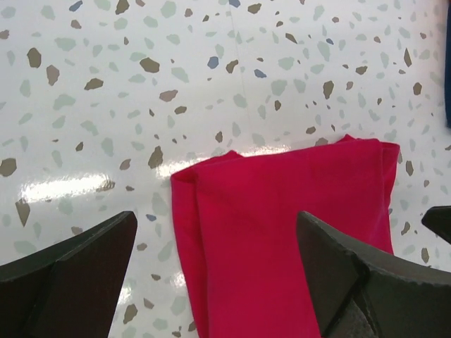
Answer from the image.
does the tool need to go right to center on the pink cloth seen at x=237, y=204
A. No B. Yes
B.
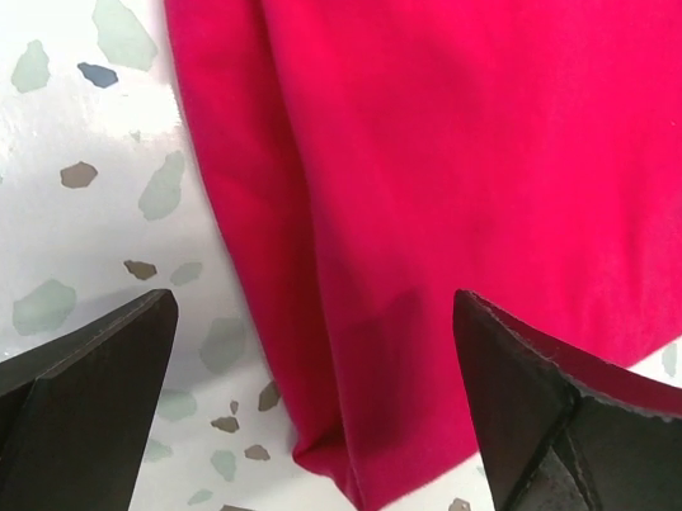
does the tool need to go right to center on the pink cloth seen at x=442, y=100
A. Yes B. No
A.
